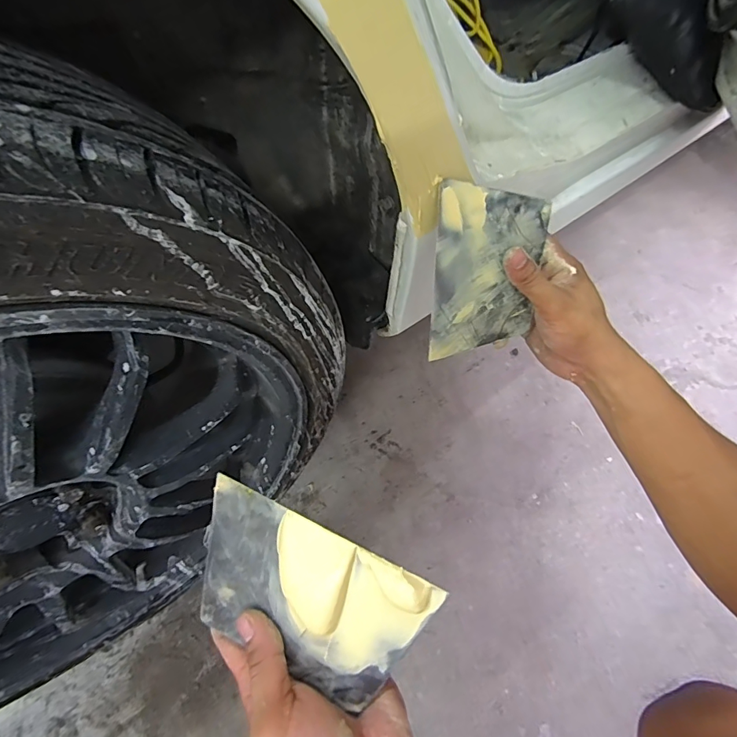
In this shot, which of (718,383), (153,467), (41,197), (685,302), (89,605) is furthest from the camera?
(685,302)

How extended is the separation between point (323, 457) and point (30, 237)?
0.557 metres

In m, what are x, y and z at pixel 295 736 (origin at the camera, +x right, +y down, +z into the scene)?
(-0.037, 0.186, 0.221)

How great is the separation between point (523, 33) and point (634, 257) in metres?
0.554

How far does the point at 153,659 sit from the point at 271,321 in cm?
50.8

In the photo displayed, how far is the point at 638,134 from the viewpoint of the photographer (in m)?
0.600

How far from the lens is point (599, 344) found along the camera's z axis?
352 millimetres

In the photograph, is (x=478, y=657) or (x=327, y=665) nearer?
(x=327, y=665)

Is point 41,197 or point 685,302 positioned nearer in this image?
point 41,197

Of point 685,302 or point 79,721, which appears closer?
point 79,721

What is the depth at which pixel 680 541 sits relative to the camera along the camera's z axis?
35.1 cm

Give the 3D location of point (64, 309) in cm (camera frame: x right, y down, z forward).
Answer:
(-14.2, -2.7, 20.3)

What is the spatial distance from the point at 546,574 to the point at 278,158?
647 millimetres

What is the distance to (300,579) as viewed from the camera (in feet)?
0.817

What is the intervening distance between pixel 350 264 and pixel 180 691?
0.557 metres

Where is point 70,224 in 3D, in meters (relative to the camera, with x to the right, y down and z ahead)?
(-0.127, -0.062, 0.186)

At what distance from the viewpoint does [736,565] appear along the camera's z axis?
0.317 m

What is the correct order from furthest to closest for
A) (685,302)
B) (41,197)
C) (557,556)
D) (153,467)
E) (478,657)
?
1. (685,302)
2. (557,556)
3. (478,657)
4. (153,467)
5. (41,197)

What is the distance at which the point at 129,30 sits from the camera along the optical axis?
1.175 feet

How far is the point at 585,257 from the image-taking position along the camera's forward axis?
38.76 inches

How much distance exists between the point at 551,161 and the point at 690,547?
1.355ft

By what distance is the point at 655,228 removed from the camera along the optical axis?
1.064 meters

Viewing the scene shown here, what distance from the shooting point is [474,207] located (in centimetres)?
33.4
